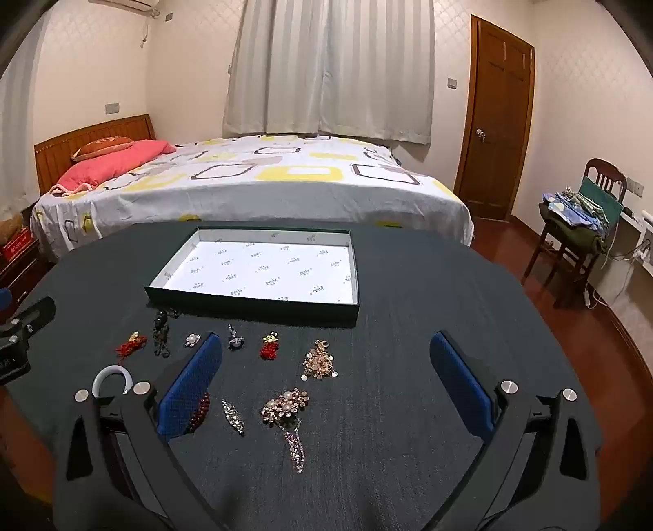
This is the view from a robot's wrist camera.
point-to-point distance pixel column 531, row 172–pixel column 434, row 63 (meters) ... 1.43
pixel column 494, row 313 depth value (meters) ... 0.36
pixel column 531, row 172 depth (from camera) (meters) ... 1.78
farther item, pixel column 196, row 72 vs pixel column 165, row 233 ... pixel column 196, row 72
